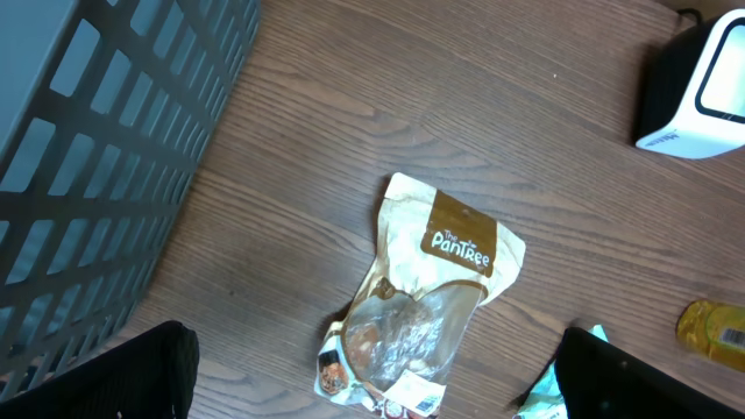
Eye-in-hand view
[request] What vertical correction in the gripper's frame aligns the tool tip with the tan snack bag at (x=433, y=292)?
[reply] 0.143 m down
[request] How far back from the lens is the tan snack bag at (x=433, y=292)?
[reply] 0.338 m
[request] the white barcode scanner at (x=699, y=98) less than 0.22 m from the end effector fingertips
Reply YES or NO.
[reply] NO
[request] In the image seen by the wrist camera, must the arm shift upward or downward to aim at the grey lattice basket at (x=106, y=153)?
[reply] up
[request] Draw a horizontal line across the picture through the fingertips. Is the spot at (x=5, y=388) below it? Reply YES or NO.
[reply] YES
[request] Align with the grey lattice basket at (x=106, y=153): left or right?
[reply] left
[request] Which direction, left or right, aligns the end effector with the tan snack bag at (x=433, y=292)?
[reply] right
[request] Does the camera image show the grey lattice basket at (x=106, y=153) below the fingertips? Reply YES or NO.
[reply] NO
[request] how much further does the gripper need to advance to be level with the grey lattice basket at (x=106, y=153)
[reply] 0.101 m
